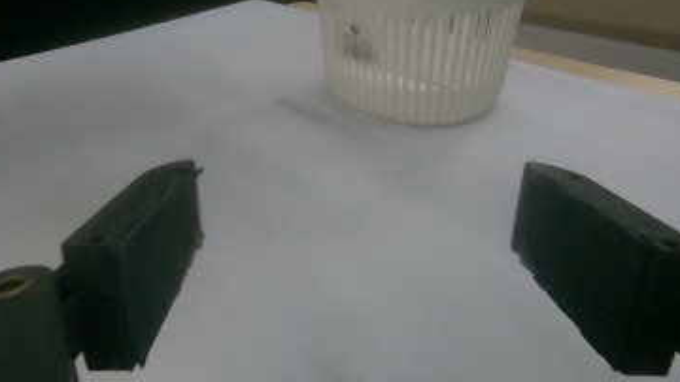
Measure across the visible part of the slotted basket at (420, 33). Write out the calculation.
Physical span ≈ 13.8 cm
Edge pixels: (320, 27), (516, 27)
Apparent span = 516 - 320 = 196 px
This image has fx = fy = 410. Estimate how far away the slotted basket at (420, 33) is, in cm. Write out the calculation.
Distance = focal length × physical span / apparent span = 410 × 13.8 / 196 = 28.9 cm
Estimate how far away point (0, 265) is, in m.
0.211
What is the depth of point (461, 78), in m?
0.282
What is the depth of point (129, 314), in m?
0.067
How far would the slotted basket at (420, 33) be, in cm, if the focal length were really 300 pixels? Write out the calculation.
Distance = focal length × physical span / apparent span = 300 × 13.8 / 196 = 21.1 cm
